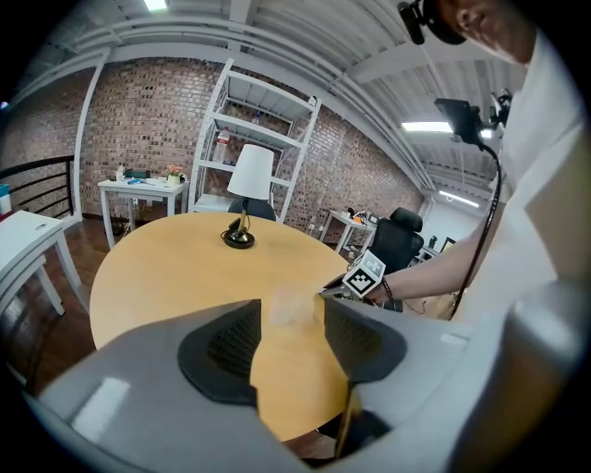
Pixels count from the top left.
Question: Please report the distance between the lens and the spot at [354, 169]. Answer in metres. Roughly is fine.
Answer: Roughly 2.6 m

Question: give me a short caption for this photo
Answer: gripper over a round table with a lamp

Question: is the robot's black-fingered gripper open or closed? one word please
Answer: open

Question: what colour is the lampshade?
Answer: white

Question: Determine the distance from the spot at [354, 169] to the point seen at [288, 309]. Answer in metres. Roughly is fine.
Answer: Roughly 3.0 m

Question: Which sits closer to the camera, the spot at [224, 175] or the point seen at [288, 309], in this frame?
Answer: The point seen at [288, 309]

Question: From the camera, how far is the spot at [389, 174]? Answer in metres. Roughly is fine.
Answer: Roughly 3.1 m

